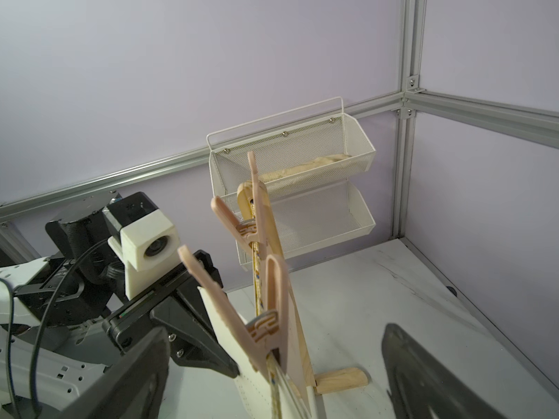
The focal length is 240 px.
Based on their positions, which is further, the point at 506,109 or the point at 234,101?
the point at 234,101

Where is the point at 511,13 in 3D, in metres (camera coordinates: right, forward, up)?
(0.333, 0.344, 0.264)

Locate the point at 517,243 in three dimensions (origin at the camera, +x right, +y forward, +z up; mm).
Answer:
(416, 428, -55)

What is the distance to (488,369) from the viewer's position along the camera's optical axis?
45.4cm

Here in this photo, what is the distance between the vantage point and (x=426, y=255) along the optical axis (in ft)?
2.284

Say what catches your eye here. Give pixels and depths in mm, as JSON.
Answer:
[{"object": "pink clothespin", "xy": [267, 318], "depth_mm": 106}]

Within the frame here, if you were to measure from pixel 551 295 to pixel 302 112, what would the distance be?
0.537 metres

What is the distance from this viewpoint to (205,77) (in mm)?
483

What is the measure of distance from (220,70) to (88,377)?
59.3cm

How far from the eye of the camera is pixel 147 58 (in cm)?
44.8

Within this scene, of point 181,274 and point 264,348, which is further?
point 181,274

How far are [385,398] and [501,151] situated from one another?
1.498ft

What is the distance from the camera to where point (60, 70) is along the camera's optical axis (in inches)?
16.94

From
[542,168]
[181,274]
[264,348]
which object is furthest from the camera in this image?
[542,168]

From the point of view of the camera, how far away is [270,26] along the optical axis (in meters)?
0.464

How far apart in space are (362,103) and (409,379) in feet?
1.922

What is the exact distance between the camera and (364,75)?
543 mm

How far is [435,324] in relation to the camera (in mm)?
532
